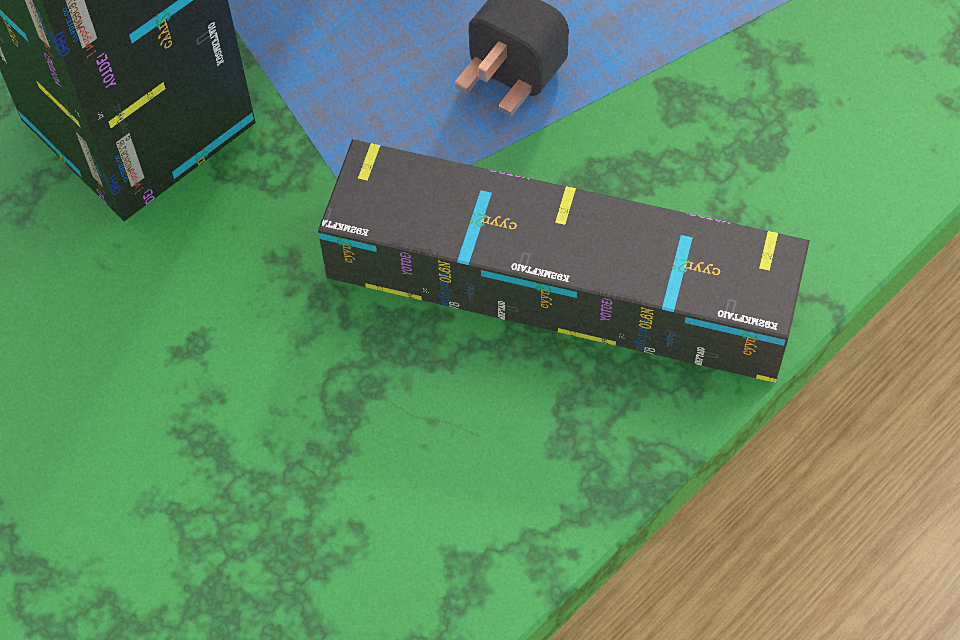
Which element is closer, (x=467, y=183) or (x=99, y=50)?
(x=99, y=50)

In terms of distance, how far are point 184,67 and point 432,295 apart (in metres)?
0.131

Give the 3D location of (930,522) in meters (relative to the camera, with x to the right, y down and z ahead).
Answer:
(0.395, 0.177, 1.526)

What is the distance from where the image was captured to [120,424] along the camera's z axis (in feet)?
2.203

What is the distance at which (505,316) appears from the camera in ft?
2.253

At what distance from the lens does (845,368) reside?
1600mm

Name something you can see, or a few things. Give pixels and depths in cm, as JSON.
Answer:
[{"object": "box", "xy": [563, 259], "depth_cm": 65.9}]

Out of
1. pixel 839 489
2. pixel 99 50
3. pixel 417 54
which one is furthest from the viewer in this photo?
pixel 839 489

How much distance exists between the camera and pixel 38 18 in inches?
23.99

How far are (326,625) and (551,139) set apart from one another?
22.9cm

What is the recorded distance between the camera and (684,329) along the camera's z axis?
65.7cm

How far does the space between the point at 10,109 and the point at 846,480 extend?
987 mm

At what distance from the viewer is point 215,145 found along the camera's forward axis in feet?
2.383

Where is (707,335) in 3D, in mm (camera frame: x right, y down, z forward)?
(86, 6, 656)

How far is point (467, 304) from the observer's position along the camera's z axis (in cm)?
68.7

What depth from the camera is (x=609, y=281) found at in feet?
2.145

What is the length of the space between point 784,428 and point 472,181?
95.0cm

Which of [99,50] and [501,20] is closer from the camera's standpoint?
[99,50]
